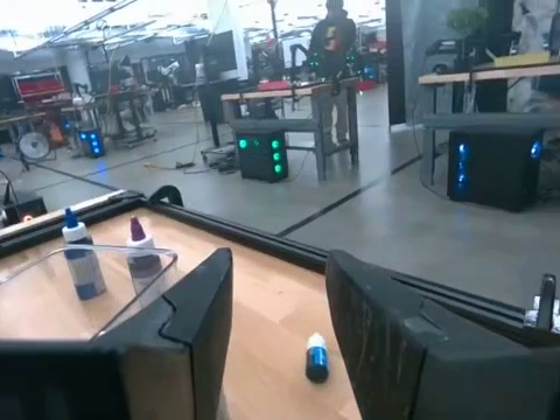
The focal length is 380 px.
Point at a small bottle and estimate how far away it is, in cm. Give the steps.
Location: (317, 363)
Edges: (317, 334), (317, 383)
Size in the image = 383 - 334 = 49 px
Real size ≈ 4.2 cm
Distance = focal length · real size / size in the image = 380 · 4.2 / 49 = 32.6 cm
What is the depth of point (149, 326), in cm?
6.2
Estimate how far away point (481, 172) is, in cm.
233.8
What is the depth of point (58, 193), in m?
4.199
